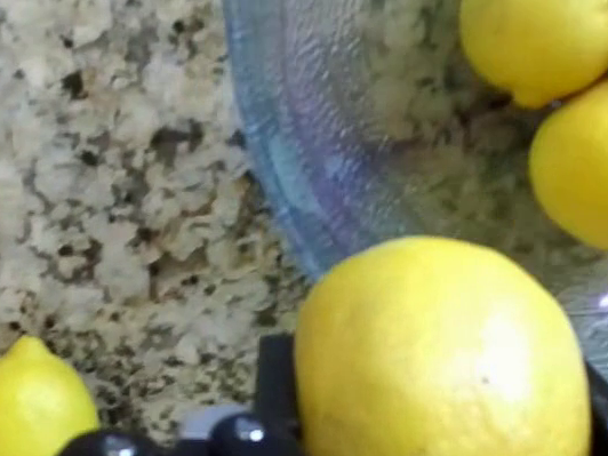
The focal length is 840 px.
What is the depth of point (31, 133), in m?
0.33
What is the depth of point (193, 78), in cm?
32.5
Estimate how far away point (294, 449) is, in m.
0.12
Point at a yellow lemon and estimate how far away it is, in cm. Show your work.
Pixel: (442, 400)
Opposite edges: (298, 401), (590, 401)
Size in pixels = 590 - 298 = 292 px
Physical size ≈ 4.8 cm
Depth = focal length × physical size / size in pixels = 840 × 4.8 / 292 = 13.8 cm
